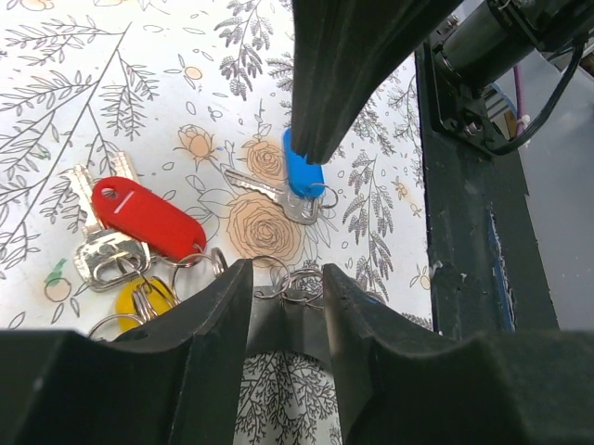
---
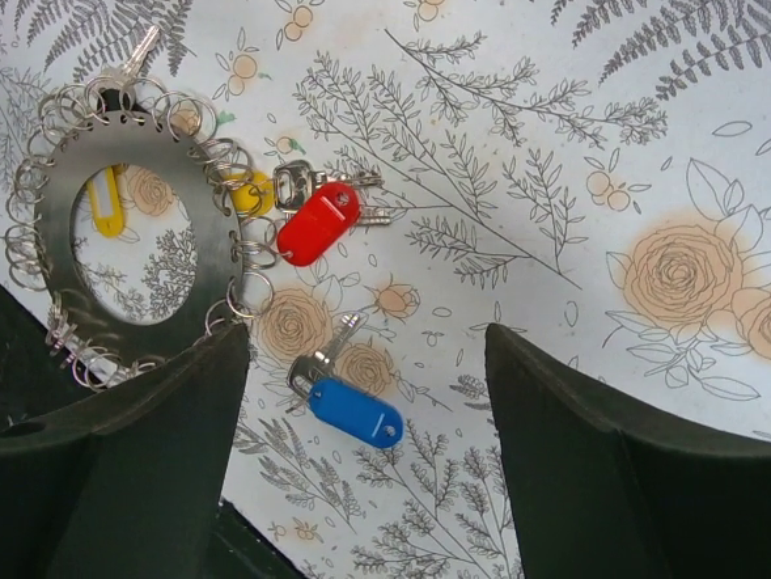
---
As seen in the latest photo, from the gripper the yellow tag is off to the left.
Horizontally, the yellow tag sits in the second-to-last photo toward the left.
